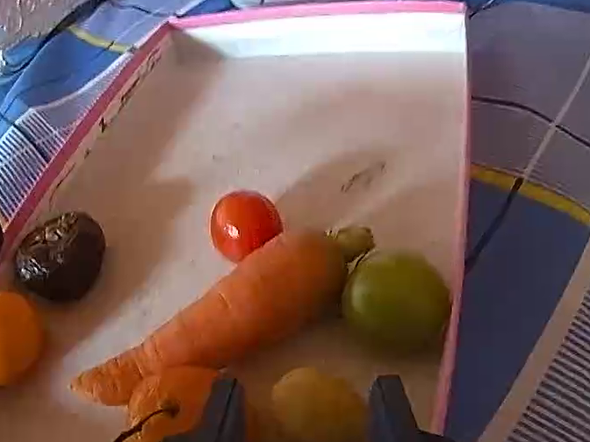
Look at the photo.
Prompt: Relative to the photo, should the tomato at pixel [245, 224] be pushed down or up so it arrives at the yellow-green fruit at pixel [318, 411]?
Response: down

Prompt: If the yellow-green fruit at pixel [318, 411] were slid to the green fruit at pixel [394, 302], which way would it move in the image, down or up?
Response: up

Prompt: Which side of the image would the green fruit at pixel [394, 302] move toward on its way to the carrot, the left or the right?
Response: left

Prompt: Which horizontal direction in the frame leads the dark round fruit at pixel [61, 242] to the tomato at pixel [245, 224]?
Response: right

Prompt: If the carrot were slid to the tomato at pixel [245, 224], which way would it move in the image, down or up?
Response: up

Prompt: is the yellow-green fruit at pixel [318, 411] left or right of the dark round fruit at pixel [61, 242] in this picture?
Response: right

Prompt: Is the green fruit at pixel [394, 302] narrow enough for the fingers, given they open to 2 cm? True or false?
Response: False.

